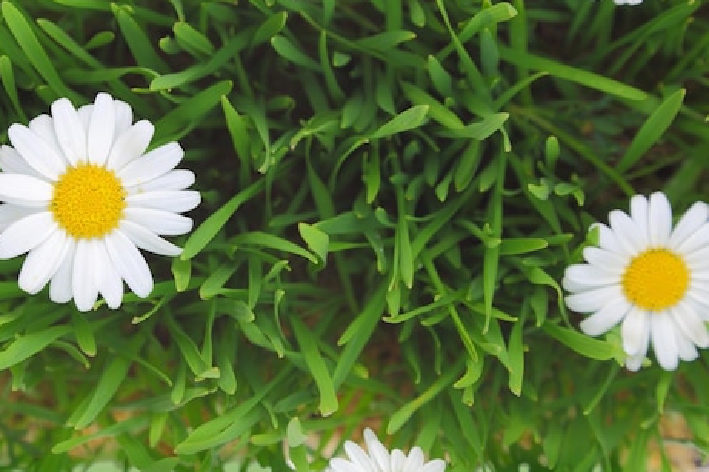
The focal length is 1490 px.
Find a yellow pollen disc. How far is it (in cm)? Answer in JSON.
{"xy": [88, 202], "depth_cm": 29.7}
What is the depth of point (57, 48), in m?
0.330
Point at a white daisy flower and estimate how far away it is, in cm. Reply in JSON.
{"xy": [86, 202], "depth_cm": 29.7}
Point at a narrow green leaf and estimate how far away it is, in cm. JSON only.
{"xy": [19, 351], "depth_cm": 31.2}
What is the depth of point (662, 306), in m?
0.314
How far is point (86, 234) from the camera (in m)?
0.299
